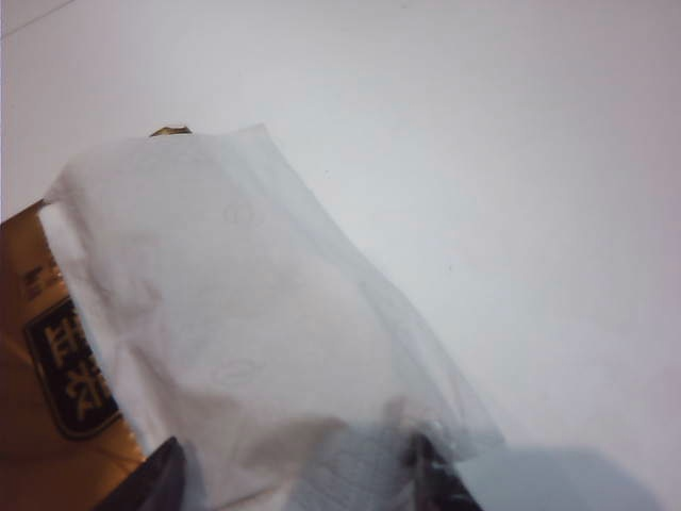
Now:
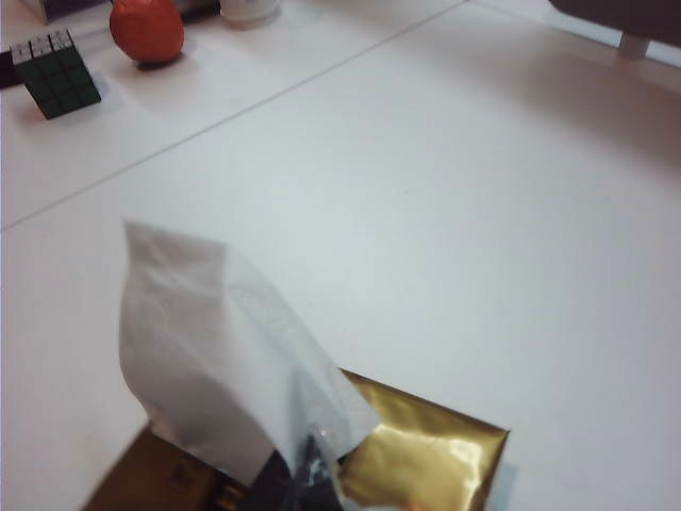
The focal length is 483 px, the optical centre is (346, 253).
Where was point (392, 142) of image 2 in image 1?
out of view
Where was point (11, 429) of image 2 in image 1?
out of view
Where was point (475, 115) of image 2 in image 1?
out of view
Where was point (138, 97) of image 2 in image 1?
out of view
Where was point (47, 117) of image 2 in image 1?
out of view
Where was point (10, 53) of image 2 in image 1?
out of view
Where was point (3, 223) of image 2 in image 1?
out of view
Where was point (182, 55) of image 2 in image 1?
out of view
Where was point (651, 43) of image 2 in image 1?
out of view
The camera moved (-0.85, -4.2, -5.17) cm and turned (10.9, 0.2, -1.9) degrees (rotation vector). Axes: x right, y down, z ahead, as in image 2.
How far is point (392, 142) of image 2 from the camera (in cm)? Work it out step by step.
Match in image 1: out of view, so can't triangulate
Depth by eye ~ 40.0 cm
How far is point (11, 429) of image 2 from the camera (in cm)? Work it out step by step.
Match in image 1: out of view, so can't triangulate
Depth by eye ~ 26.8 cm
